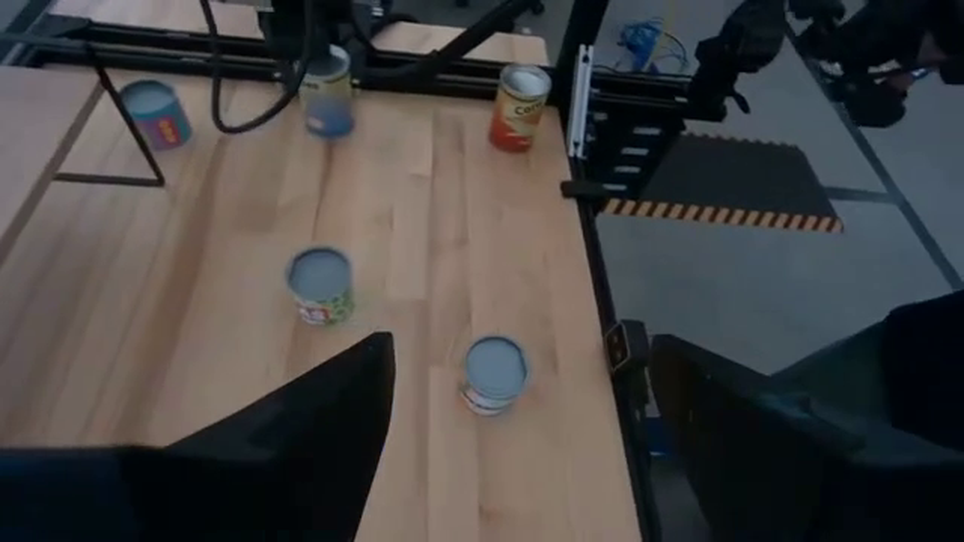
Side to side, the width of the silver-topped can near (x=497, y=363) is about 6cm.
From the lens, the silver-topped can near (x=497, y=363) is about 46cm away.
